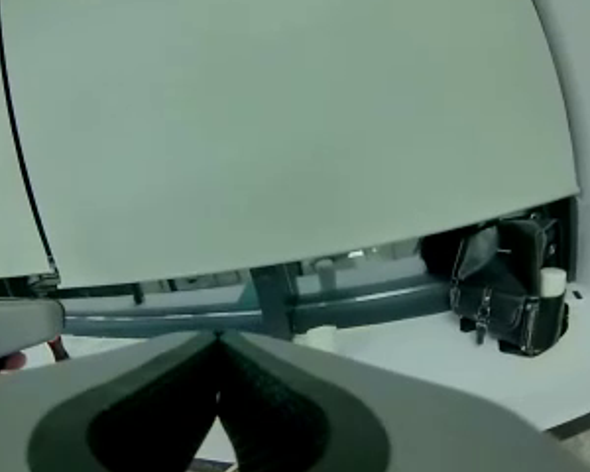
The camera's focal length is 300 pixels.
the point at x=268, y=79/the point at x=435, y=335 farther from lens - The point at x=435, y=335.
the point at x=219, y=408/the point at x=270, y=201 farther from lens - The point at x=270, y=201.
viewer distance to the point at x=264, y=124 - 70 centimetres.
d(the point at x=435, y=335, the point at x=264, y=124) - 73 centimetres.
the point at x=274, y=113 range from camera - 69 centimetres.
